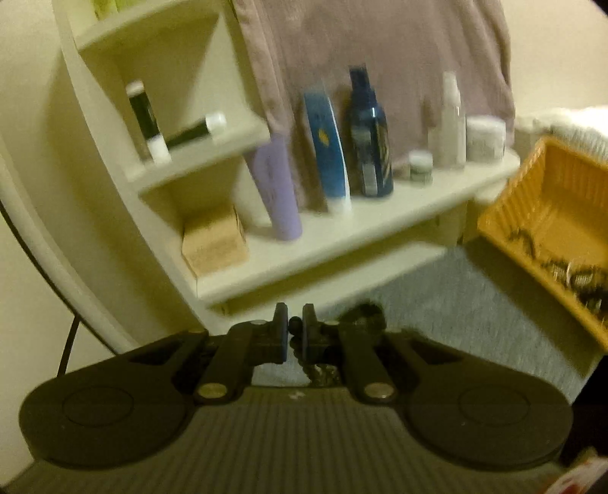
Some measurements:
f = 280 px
[INFO] sensor-to-spot at x=341, y=208 distance: 30.3 cm
[INFO] straight-line distance the cream shelf at x=380, y=213 to the small cardboard box at x=213, y=247: 17.7 cm
[INFO] sensor-to-small cardboard box at x=213, y=247 distance: 26.6 cm
[INFO] the spot at x=379, y=227 z-depth: 28.4 cm
[INFO] the spot at x=395, y=98 to the spot at x=341, y=208 straight line: 15.3 cm
[INFO] the spot at x=426, y=312 depth beyond the spot at x=174, y=96: 4.6 cm
[INFO] the cream shelf at x=380, y=213 range from camera: 29.7 cm
[INFO] the spot at x=329, y=63 depth estimate: 25.4 cm
